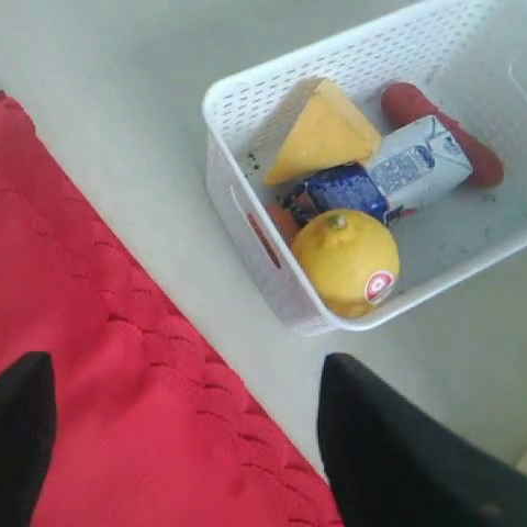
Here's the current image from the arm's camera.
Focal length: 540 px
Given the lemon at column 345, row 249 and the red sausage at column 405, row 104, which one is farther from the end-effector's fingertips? The red sausage.
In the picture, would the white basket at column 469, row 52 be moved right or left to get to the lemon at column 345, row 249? Left.
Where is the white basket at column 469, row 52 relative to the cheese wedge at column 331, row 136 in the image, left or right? Right.
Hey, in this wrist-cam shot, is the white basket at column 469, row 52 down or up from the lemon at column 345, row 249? Up.
